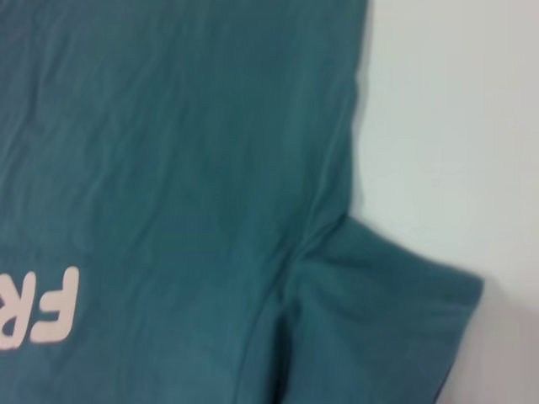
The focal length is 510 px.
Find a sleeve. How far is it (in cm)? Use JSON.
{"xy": [379, 315], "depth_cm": 26.3}
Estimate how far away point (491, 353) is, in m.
0.24
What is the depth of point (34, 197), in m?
0.38
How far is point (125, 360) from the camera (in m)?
0.30
